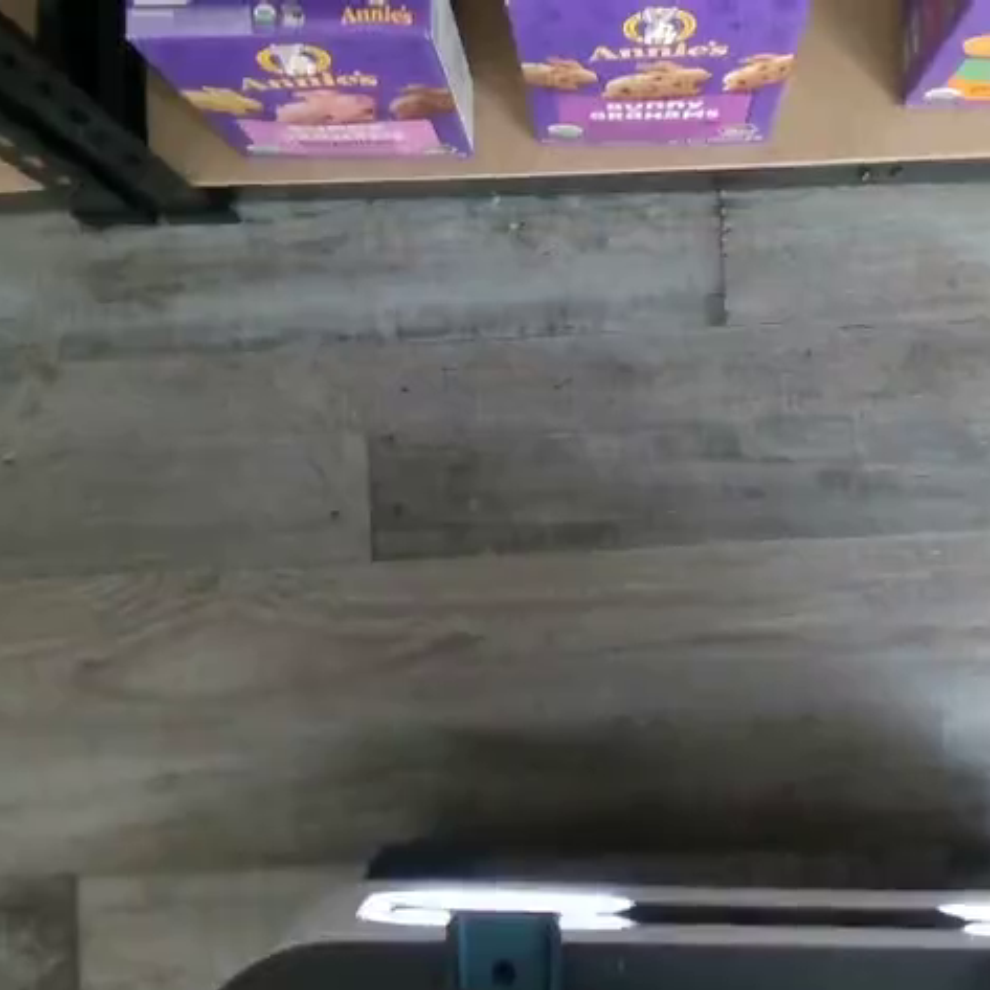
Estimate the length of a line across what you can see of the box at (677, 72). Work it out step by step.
Real span: about 13.7 cm
Edge pixels: (524, 72), (790, 72)
Span in pixels = 790 - 524 = 266 px
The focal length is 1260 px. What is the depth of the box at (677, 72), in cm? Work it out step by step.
Distance = focal length * real span / span in pixels = 1260 * 13.7 / 266 = 64.9 cm
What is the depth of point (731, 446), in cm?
82.4
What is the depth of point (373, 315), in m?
0.838
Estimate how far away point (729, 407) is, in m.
0.825
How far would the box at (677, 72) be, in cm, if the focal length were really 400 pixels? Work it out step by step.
Distance = focal length * real span / span in pixels = 400 * 13.7 / 266 = 20.6 cm
